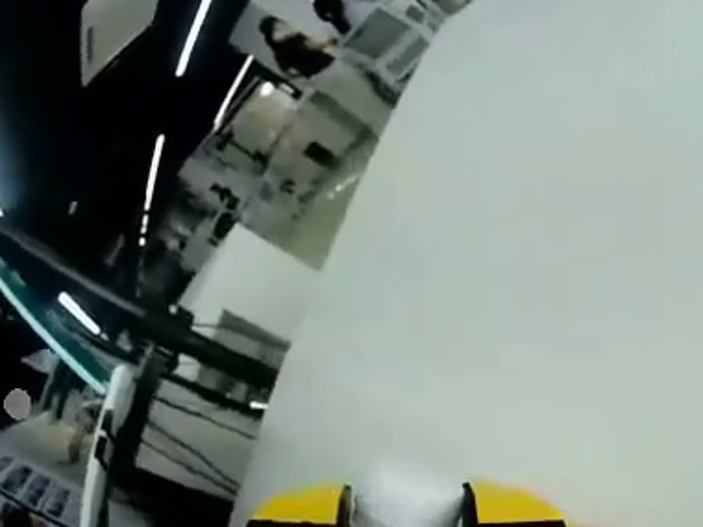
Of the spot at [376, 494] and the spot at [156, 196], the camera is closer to the spot at [376, 494].
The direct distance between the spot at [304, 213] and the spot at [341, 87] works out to 1.5 m.
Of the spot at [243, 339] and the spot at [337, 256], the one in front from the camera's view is the spot at [337, 256].
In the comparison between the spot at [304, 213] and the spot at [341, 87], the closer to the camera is the spot at [341, 87].
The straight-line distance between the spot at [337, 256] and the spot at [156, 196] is 5.1 m.
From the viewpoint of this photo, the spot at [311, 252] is 3.2 m away.
